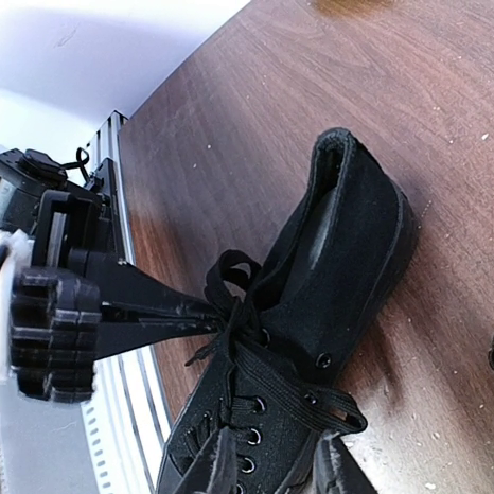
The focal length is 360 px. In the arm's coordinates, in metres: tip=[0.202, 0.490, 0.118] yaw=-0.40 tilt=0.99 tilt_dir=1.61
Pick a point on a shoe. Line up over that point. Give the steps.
Shoe: at (341, 251)
Spot straight below the gripper: (364, 428)
Offset right in the picture ~ 0.008 m (as if seen from straight overhead; perspective puts the point's pixel left of the landing spot)
Offset up in the picture ~ 0.074 m
Picture right, in the arm's axes = (cos(yaw), sin(yaw)) = (cos(-0.40), sin(-0.40)) = (0.921, -0.389)
Picture up, in the arm's axes = (-sin(yaw), cos(yaw)) = (0.389, 0.921)
Move = offset right * picture right + offset up * picture up = 0.008 * (0.921, -0.389) + 0.074 * (0.389, 0.921) = (0.036, 0.065) m
Goal = tip + move = (0.202, 0.490) + (0.036, 0.065) = (0.238, 0.555) m
Length of the move = sqrt(0.036**2 + 0.065**2) = 0.074 m
Lined up before moving (within 0.02 m)? 0.074 >= 0.02, so no
